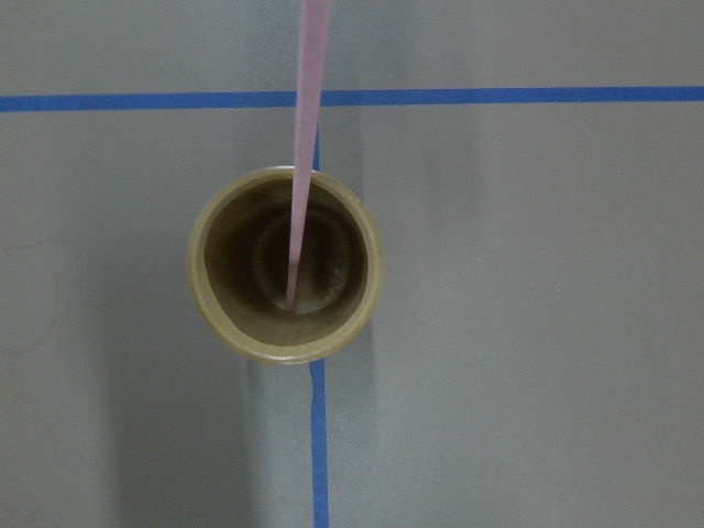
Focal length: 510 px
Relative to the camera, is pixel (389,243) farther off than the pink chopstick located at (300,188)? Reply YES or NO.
YES
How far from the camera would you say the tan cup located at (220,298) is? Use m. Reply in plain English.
About 0.225 m from the camera.
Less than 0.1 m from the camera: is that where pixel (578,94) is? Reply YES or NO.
NO
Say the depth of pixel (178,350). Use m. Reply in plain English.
Depth: 0.337 m.
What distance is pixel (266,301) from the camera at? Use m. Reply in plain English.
0.320 m, roughly.
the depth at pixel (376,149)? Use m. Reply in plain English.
Looks like 0.339 m.
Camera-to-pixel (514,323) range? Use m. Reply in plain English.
0.346 m or so.
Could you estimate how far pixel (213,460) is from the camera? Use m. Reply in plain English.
Its depth is about 0.339 m.
